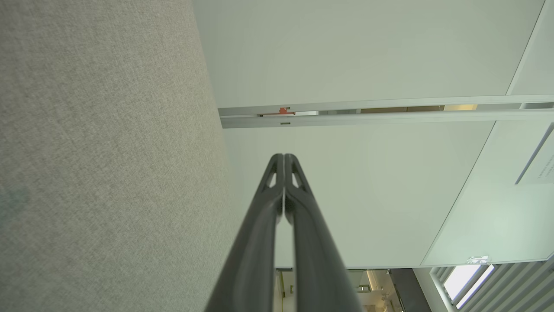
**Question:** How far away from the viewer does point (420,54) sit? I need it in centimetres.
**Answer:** about 62.3 cm

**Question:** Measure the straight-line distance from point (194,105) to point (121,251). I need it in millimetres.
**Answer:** about 202 mm

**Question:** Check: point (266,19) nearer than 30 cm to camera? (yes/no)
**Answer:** no

